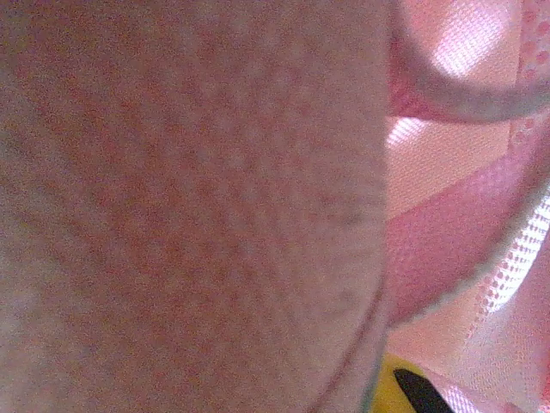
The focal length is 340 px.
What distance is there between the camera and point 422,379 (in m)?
0.060

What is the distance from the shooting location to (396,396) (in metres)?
0.056

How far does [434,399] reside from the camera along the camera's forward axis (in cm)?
5.5

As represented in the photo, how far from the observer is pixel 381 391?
0.058m

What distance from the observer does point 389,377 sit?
0.198 feet

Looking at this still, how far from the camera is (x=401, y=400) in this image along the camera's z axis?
0.179ft
